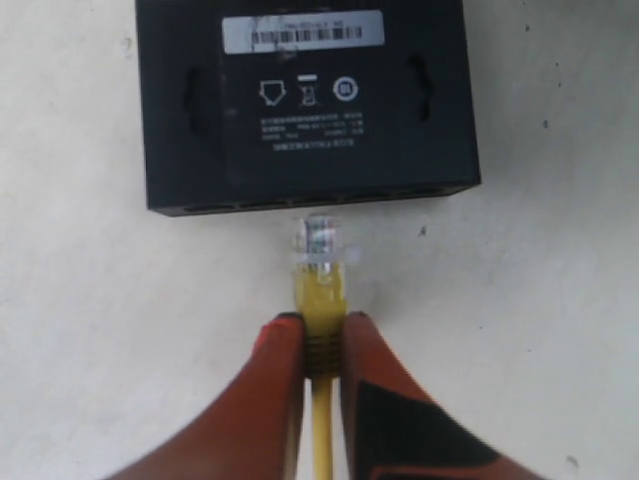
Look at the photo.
Operator: If you measured straight from the point at (301, 71) to the black network box seen at (305, 100) with a ruler, what would you get?
Robot: 7 millimetres
Operator: Please determine how far apart the point at (271, 73) and the point at (428, 431) are.
Robot: 82 millimetres
Operator: Tell me the distance from the viewpoint to the black network box seen at (305, 100).
Robot: 115 millimetres
Operator: From where the camera is, is the point at (428, 431) the more distant one compared to the point at (405, 234)? Write 1 for yes and 0 for no.
Robot: 0
Operator: I want to know how far the point at (547, 297) is from the point at (636, 294).
Robot: 26 millimetres
Operator: Measure how far the point at (147, 237) and the point at (405, 234) are from each other.
Robot: 73 millimetres
Operator: What is the depth value of the point at (271, 73)?
Robot: 115 millimetres
Operator: What distance separates the point at (301, 71) from the camera?
Robot: 115 millimetres
